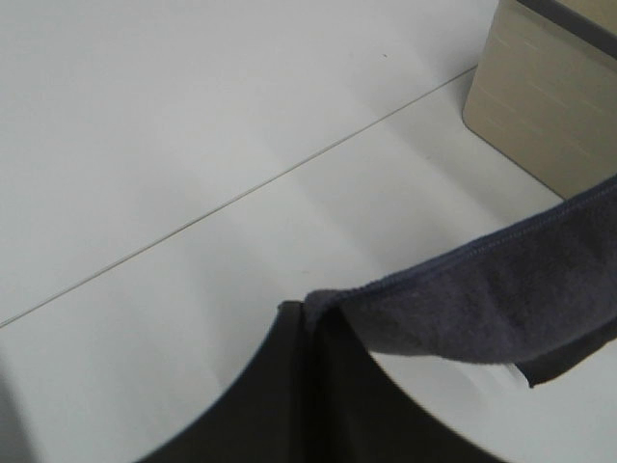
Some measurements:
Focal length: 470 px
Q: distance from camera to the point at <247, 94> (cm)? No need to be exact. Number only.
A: 68
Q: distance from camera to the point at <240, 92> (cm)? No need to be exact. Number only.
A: 68
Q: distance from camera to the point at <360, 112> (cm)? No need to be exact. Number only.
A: 66
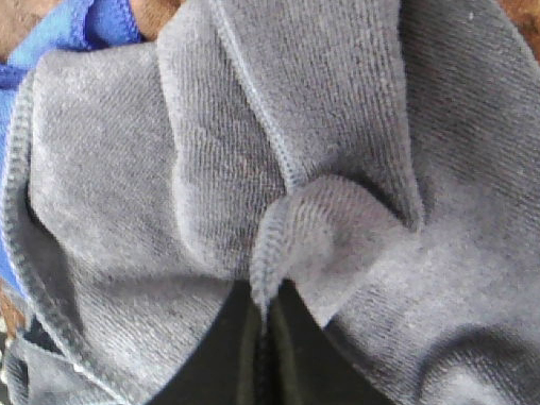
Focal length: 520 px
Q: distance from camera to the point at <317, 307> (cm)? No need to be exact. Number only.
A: 14
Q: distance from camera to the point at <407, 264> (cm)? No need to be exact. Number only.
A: 16
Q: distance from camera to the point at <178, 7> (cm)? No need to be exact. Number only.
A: 17
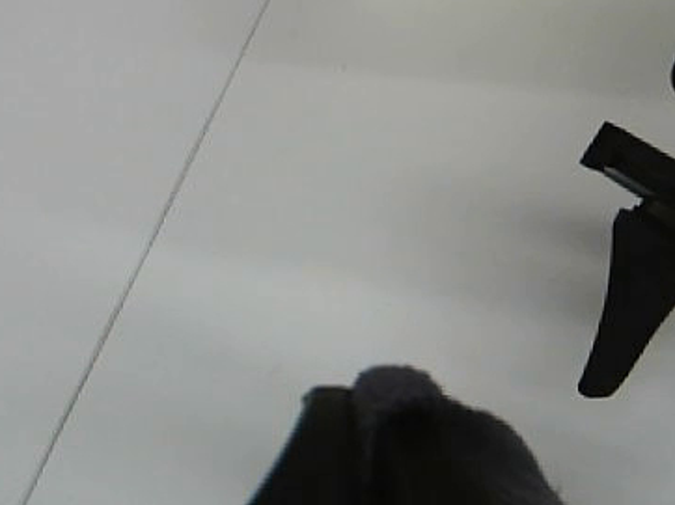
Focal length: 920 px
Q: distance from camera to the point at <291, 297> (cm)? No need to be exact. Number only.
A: 59
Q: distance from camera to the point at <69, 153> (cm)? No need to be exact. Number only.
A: 70
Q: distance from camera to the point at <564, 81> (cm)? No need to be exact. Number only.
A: 60
